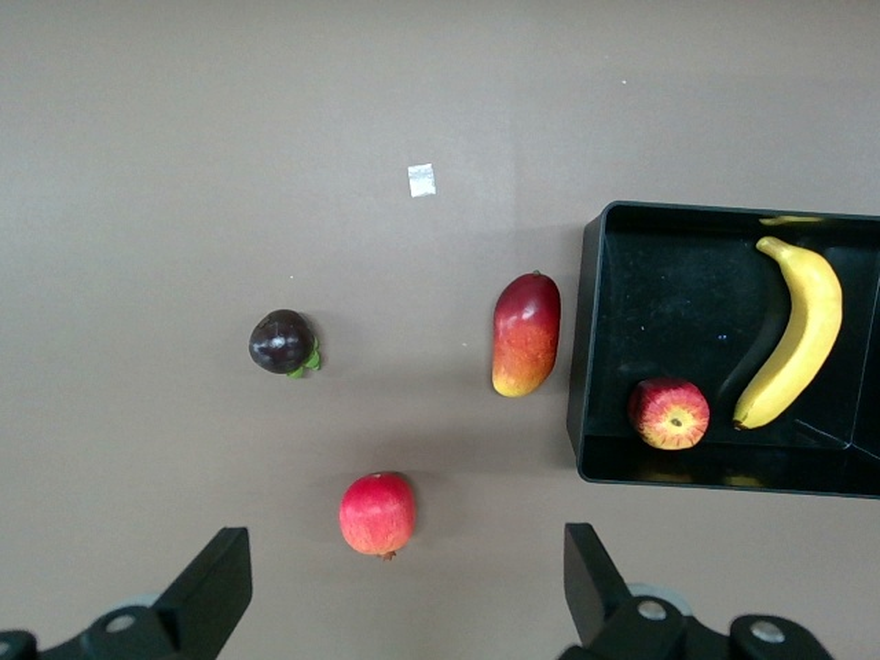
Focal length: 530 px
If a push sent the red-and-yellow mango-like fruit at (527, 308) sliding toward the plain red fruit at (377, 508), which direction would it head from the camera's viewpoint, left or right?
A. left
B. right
A.
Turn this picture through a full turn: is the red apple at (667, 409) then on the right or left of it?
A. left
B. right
B.
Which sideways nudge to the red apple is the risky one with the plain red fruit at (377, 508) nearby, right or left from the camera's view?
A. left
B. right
A.
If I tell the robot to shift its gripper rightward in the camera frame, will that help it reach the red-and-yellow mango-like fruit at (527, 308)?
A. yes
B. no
A.
